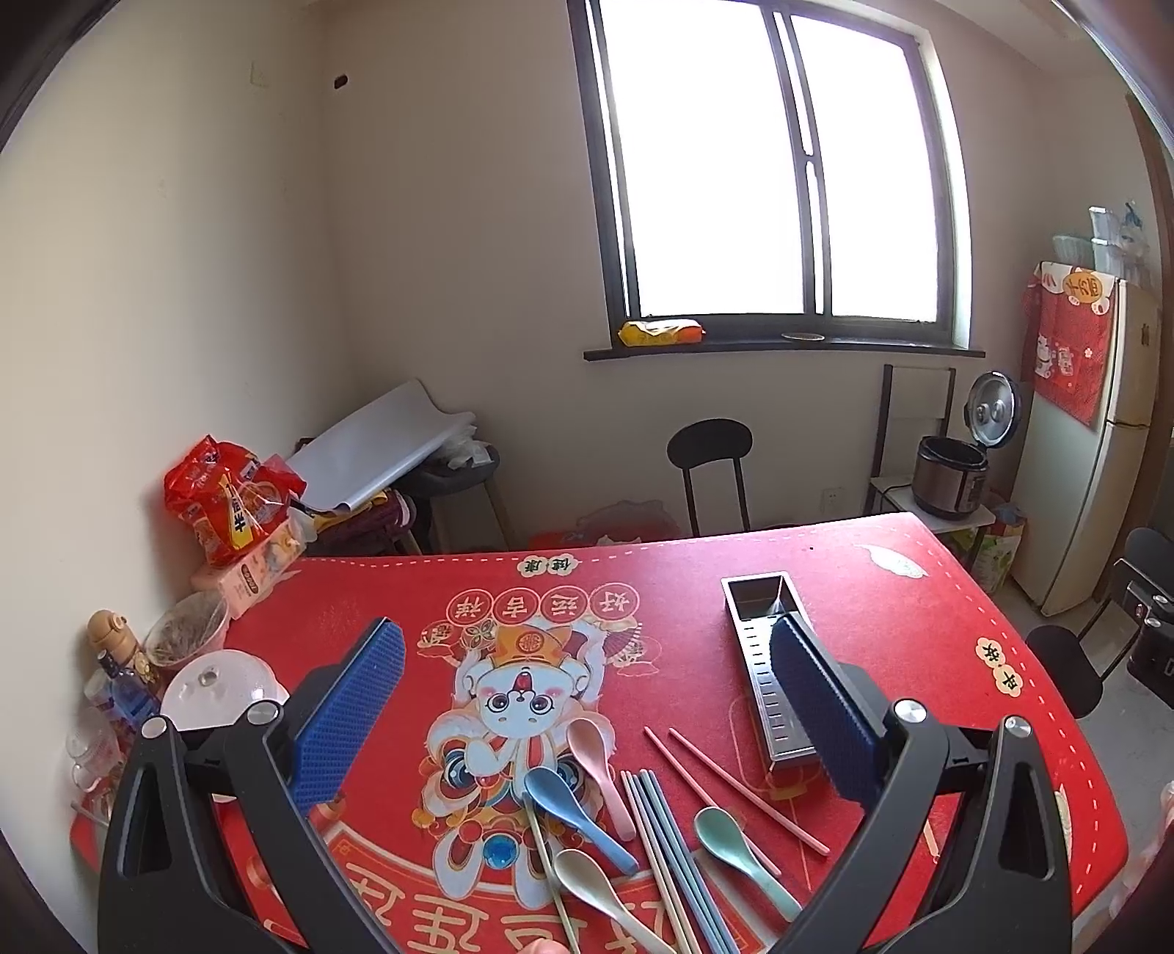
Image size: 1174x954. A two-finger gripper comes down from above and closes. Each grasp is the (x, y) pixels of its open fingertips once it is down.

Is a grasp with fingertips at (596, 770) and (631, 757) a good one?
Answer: No

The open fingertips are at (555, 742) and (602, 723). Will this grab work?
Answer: No

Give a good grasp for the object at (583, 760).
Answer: [[583, 787], [619, 774]]

